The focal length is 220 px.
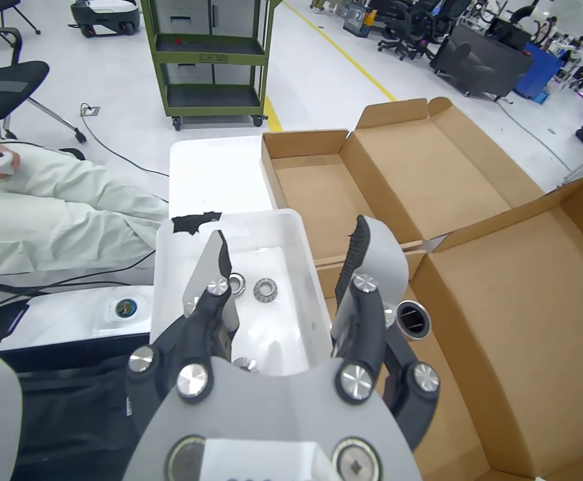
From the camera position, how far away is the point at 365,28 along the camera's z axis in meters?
3.23

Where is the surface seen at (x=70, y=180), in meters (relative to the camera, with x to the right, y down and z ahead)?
(-0.551, -0.131, 0.548)

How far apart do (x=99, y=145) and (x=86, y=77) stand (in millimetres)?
1021

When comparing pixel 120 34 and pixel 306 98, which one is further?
pixel 120 34

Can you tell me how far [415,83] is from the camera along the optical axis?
2.55 metres

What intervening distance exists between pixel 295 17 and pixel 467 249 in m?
4.83

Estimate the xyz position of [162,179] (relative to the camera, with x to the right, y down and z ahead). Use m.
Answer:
(-0.672, -0.290, 1.222)

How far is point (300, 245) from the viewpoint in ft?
1.02

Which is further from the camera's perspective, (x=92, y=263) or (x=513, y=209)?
(x=92, y=263)

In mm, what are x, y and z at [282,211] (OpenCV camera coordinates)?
(-1, -29, 323)

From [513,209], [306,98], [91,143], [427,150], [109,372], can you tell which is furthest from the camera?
[306,98]

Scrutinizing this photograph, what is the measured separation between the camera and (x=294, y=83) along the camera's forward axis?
7.017 feet

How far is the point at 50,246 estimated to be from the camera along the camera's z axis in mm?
492

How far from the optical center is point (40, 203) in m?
0.50

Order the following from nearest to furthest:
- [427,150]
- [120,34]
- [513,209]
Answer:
[513,209]
[427,150]
[120,34]

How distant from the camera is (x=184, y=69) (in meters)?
1.52

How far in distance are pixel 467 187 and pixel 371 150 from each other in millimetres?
200

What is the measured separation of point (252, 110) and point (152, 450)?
1.74 m

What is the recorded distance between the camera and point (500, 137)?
2103 mm

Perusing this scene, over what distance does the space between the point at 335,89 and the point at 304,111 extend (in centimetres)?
61.5

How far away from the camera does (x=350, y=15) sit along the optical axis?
129.78 inches

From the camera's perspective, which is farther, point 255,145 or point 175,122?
point 175,122

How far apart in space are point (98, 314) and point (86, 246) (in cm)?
17.4
